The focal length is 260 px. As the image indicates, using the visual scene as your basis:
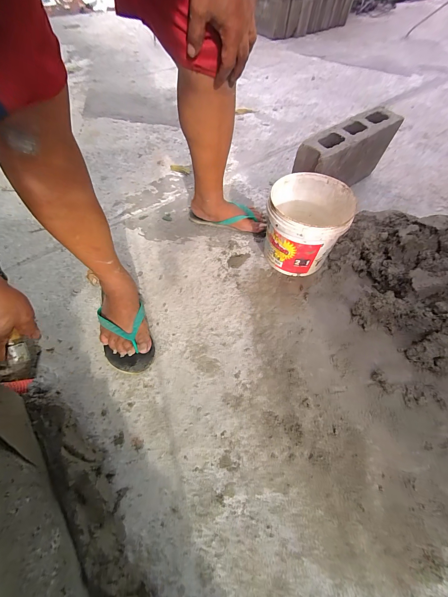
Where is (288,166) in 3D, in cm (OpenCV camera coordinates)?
(25.4, -51.9, 101.9)

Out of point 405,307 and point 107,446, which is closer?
point 107,446

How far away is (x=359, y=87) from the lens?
1.489m

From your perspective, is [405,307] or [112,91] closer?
[405,307]

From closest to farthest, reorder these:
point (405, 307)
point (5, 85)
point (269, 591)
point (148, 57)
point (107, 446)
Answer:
1. point (5, 85)
2. point (269, 591)
3. point (107, 446)
4. point (405, 307)
5. point (148, 57)

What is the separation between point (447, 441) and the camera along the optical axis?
19.39 inches

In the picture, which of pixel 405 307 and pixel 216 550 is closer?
pixel 216 550

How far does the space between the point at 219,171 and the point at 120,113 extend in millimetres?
937

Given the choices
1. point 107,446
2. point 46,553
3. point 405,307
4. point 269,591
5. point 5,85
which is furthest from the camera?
point 405,307

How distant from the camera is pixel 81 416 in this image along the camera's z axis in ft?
1.682

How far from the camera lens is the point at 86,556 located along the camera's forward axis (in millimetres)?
377

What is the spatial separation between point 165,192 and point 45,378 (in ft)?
2.204

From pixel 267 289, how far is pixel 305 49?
7.120 feet

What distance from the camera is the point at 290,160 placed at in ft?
3.432

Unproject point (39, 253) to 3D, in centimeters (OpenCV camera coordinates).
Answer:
(-52.2, -12.8, 73.1)

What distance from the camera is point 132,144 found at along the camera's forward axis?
3.501 ft

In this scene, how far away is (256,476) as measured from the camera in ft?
1.514

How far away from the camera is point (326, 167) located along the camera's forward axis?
0.713 m

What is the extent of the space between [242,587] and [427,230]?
2.655 ft

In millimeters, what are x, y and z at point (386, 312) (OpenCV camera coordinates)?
(395, 34, 627)

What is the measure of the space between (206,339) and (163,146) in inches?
34.86

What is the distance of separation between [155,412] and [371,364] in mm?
479

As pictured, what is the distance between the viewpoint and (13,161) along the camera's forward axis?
1.082 ft
